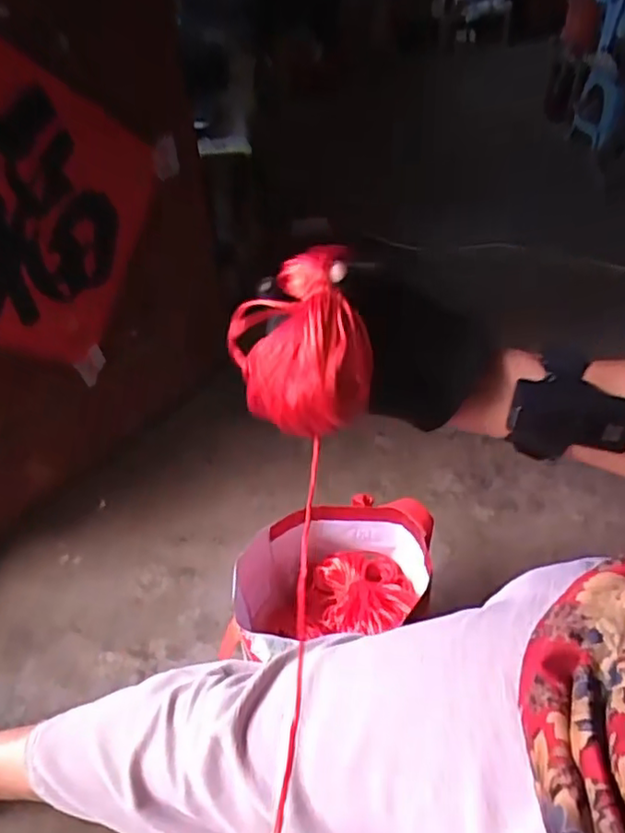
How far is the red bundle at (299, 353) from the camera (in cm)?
37.3
